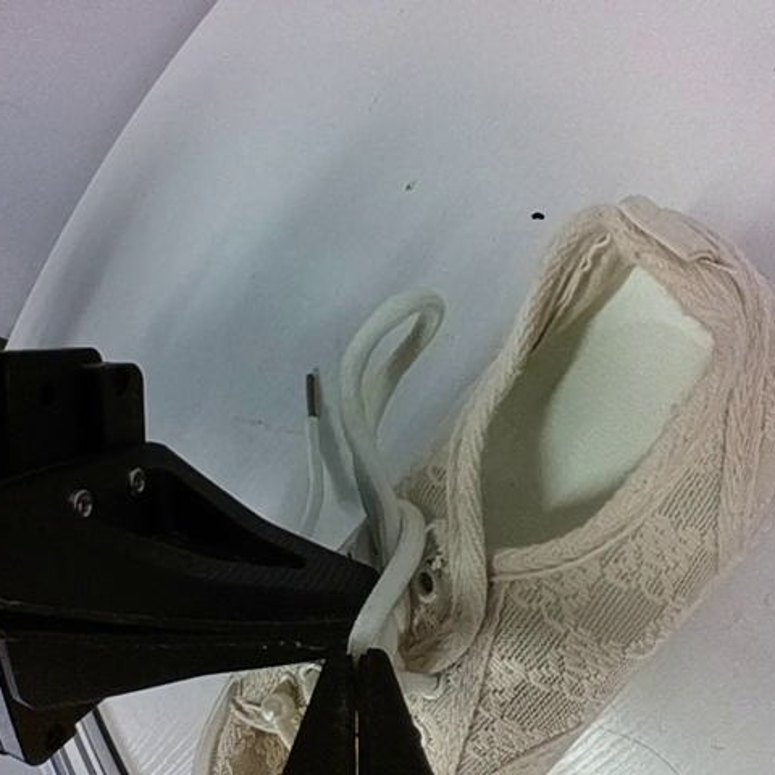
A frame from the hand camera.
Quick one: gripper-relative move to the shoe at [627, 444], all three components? right 75 mm, then up 7 mm, then forward 63 mm
